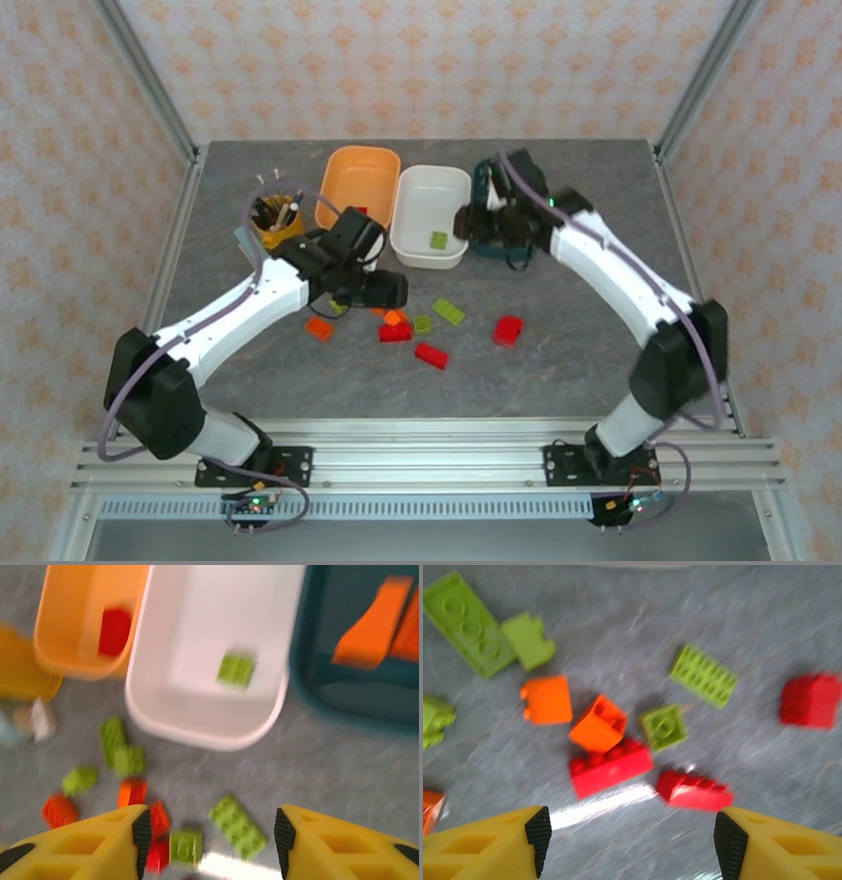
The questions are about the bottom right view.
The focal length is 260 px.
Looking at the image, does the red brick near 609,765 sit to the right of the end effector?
no
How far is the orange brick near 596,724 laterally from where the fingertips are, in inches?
left: 1.1in
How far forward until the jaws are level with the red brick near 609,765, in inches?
~3.6in
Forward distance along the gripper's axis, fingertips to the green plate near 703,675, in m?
~0.159m
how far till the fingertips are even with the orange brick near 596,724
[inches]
~4.0in
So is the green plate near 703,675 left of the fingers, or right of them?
right
